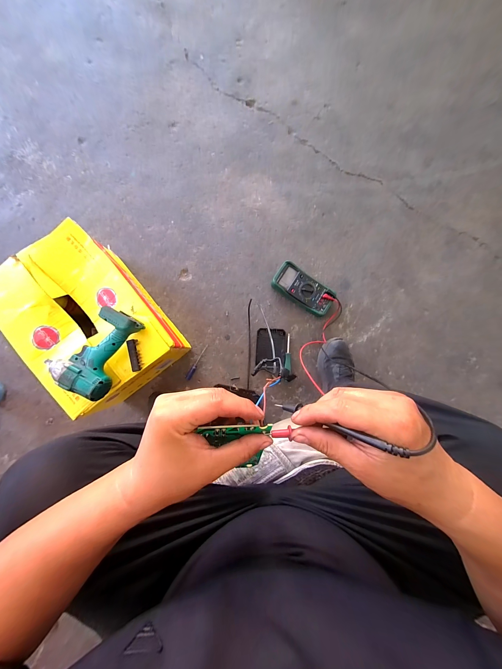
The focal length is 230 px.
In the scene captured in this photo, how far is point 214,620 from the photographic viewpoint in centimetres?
17.6

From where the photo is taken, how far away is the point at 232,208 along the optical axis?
0.779 meters

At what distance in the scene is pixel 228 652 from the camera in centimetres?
16.0

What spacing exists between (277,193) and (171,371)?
0.704 metres

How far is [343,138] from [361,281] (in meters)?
0.524

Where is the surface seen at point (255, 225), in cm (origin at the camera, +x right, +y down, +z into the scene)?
(1.6, -37.4, 77.7)

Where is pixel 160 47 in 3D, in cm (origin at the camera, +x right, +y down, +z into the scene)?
(-32.4, -102.6, 81.3)

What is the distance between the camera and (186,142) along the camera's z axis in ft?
2.596

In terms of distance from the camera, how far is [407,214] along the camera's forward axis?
2.627ft

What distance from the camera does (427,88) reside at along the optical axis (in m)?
0.843

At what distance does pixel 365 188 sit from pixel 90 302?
0.939 metres

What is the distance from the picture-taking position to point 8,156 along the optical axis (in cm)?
75.5

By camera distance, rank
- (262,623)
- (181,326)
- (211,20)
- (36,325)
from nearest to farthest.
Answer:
(262,623) < (36,325) < (181,326) < (211,20)

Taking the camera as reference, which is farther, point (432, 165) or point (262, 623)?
point (432, 165)

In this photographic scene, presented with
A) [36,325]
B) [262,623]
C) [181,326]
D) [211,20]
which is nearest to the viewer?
[262,623]

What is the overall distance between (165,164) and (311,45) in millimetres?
707

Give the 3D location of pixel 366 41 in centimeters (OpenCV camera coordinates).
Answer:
(43.5, -110.2, 85.4)

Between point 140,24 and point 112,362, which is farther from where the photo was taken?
point 140,24

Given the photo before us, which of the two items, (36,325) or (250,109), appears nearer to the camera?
(36,325)

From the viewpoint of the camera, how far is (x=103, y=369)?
1.668ft

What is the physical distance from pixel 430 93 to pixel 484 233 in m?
0.562

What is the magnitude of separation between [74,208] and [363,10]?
4.260 feet

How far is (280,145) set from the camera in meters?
0.799
